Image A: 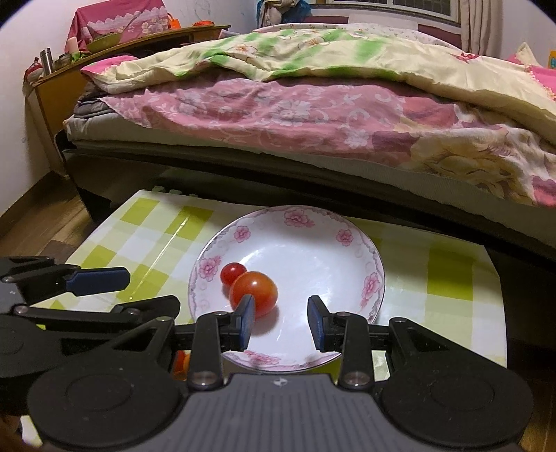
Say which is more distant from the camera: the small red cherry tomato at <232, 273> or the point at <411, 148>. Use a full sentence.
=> Of the small red cherry tomato at <232, 273> and the point at <411, 148>, the one sitting further away is the small red cherry tomato at <232, 273>.
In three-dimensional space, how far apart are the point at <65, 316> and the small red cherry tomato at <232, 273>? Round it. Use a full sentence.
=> The distance separating the point at <65, 316> and the small red cherry tomato at <232, 273> is roughly 7 inches.
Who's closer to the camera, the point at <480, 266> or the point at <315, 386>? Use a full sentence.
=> The point at <480, 266> and the point at <315, 386> differ in depth, and the closer of them is the point at <315, 386>.
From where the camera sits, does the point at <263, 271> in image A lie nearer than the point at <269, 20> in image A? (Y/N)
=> Y
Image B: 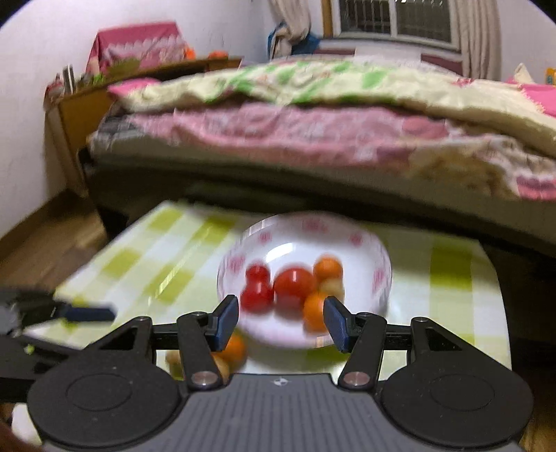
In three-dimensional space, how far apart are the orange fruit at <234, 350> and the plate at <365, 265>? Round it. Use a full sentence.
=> The plate at <365, 265> lies at a distance from the orange fruit at <234, 350> of about 6 inches.
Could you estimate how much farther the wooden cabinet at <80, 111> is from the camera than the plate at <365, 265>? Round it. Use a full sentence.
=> Measured from the camera, the wooden cabinet at <80, 111> sits behind the plate at <365, 265> by 21 inches.
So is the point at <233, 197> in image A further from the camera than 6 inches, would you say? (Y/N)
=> Y
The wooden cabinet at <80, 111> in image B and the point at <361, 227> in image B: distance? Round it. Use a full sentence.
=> The 3D distance between the wooden cabinet at <80, 111> in image B and the point at <361, 227> in image B comes to 49 inches.
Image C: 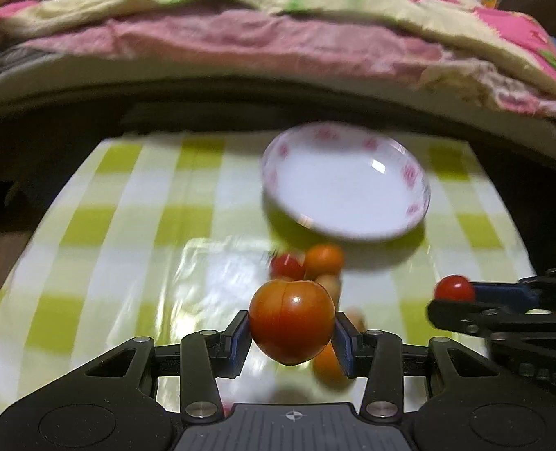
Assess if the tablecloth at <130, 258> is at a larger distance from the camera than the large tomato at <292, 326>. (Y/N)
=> Y
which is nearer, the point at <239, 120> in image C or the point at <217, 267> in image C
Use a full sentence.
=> Between the point at <239, 120> in image C and the point at <217, 267> in image C, the lens is nearest to the point at <217, 267> in image C.
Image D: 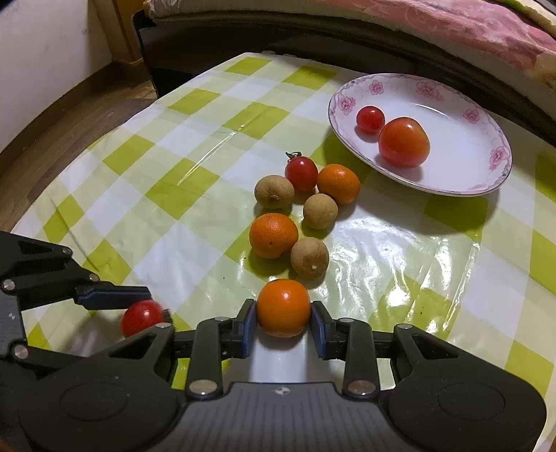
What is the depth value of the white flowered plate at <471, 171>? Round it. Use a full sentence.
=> As far as I can tell, the white flowered plate at <471, 171> is 8 inches from the camera.
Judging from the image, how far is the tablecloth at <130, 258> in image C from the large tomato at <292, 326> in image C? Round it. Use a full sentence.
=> The segment joining the tablecloth at <130, 258> in image C and the large tomato at <292, 326> in image C has a length of 8 inches.
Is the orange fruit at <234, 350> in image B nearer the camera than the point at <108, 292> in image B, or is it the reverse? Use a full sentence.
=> Of the orange fruit at <234, 350> in image B and the point at <108, 292> in image B, nearest the camera position is the orange fruit at <234, 350> in image B.
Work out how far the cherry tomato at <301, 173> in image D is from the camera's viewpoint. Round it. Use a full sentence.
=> The cherry tomato at <301, 173> in image D appears at a camera distance of 8 inches.
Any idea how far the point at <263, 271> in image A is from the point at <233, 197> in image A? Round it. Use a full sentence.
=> The vector from the point at <263, 271> in image A to the point at <233, 197> in image A has a length of 5 inches.
